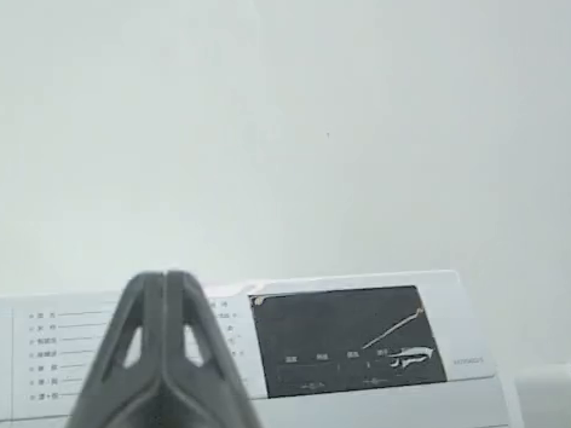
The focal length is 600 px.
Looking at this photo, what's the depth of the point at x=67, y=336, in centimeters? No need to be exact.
About 44 centimeters
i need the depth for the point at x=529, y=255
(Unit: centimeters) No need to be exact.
About 102 centimeters
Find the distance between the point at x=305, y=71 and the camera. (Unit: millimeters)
About 1022 millimeters
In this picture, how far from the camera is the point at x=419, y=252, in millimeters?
About 973 millimeters
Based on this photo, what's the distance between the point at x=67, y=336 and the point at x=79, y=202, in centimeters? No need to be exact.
About 47 centimeters
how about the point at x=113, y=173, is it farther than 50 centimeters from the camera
Yep
